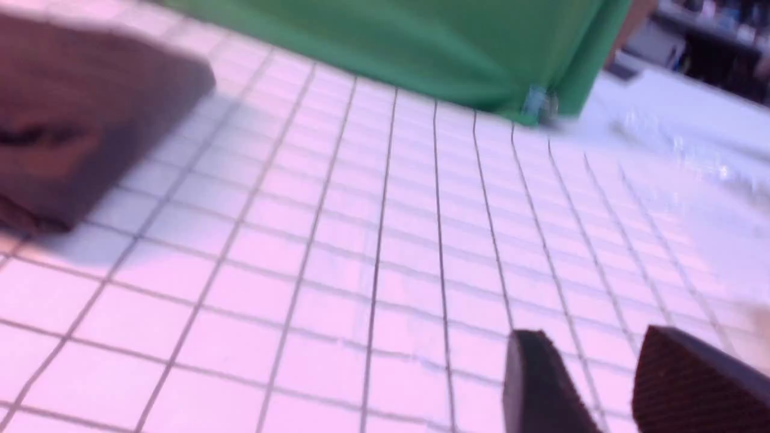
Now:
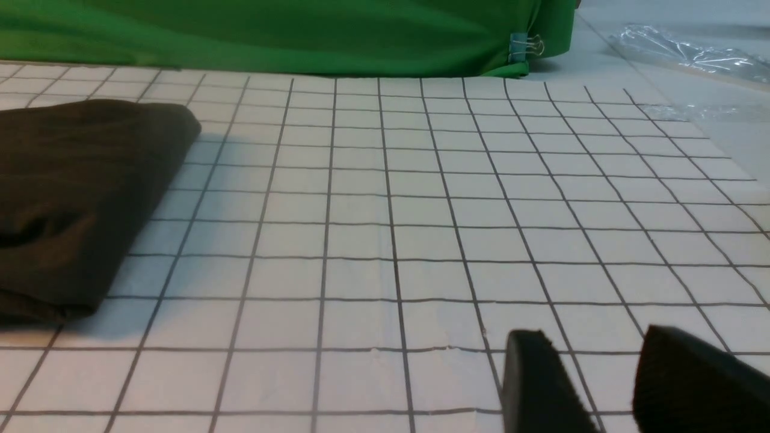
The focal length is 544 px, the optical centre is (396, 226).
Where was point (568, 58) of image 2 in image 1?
[575, 123]
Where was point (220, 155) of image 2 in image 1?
[229, 115]
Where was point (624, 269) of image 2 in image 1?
[587, 325]
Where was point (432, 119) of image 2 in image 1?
[438, 140]
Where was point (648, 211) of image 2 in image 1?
[619, 278]
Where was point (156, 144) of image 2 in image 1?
[170, 86]
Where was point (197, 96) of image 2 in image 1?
[217, 52]
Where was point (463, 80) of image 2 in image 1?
[475, 113]
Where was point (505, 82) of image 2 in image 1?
[513, 126]
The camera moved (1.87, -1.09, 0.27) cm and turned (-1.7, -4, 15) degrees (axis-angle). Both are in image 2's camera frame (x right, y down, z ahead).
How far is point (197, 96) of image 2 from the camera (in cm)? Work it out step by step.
Same point in image 1: (217, 52)
Lens distortion: small
Corrected for the turn = (217, 52) rotated by (1.7, 4, -15) degrees = (216, 85)
Parallax in x = 216 - 197 = 19 px
Pixels from centre = 216 - 396 = -180 px
Depth = (focal length * move right - pixels from centre * move ahead) / parallax = (544 * 1.87 - (-180) * 0.27) / 19 = (1017.28 - (-48.6)) / 19 = 1065.88 / 19 = 56.1 cm
